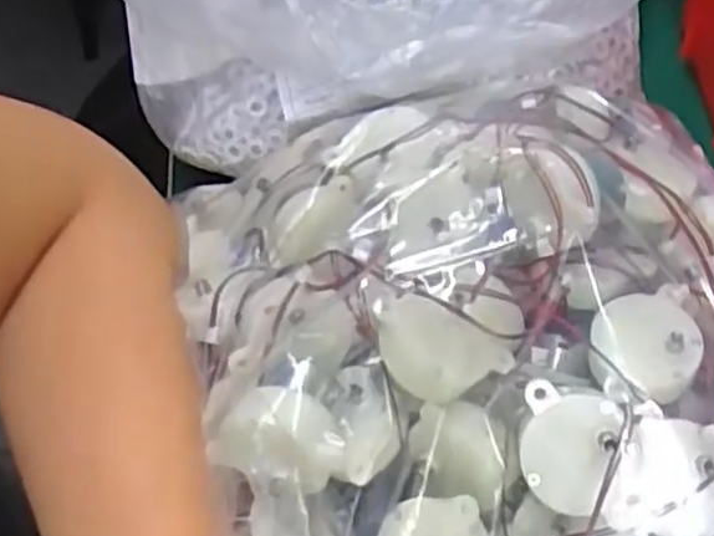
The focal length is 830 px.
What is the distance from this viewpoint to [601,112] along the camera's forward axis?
0.868 feet

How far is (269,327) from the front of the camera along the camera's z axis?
249 millimetres

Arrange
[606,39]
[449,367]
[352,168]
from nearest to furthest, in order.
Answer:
[449,367] < [352,168] < [606,39]

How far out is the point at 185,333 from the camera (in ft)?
0.91

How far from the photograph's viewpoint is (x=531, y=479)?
0.23m

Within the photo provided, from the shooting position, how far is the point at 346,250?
9.53 inches

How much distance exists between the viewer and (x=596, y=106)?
266mm

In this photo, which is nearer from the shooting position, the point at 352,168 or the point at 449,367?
the point at 449,367

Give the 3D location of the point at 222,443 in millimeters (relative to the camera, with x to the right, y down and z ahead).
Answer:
(-36, 48, 239)

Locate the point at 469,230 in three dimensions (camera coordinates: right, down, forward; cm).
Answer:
(3.1, -1.0, 22.4)

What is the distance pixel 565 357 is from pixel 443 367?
1.78 inches

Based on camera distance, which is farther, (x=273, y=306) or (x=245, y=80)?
(x=245, y=80)

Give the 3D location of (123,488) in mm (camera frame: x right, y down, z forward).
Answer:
(-70, 66, 266)

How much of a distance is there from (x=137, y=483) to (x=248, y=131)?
0.15m

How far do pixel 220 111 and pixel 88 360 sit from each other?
0.433 feet

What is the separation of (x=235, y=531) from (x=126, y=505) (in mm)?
35

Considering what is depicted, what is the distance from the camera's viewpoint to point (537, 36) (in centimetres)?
26.5

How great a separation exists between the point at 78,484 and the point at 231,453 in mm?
63

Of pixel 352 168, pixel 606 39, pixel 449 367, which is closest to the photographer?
pixel 449 367

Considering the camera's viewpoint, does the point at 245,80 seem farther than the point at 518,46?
Yes

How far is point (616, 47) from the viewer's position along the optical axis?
35.4 centimetres

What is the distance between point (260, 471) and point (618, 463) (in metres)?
0.09

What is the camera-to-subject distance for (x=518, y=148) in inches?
9.54
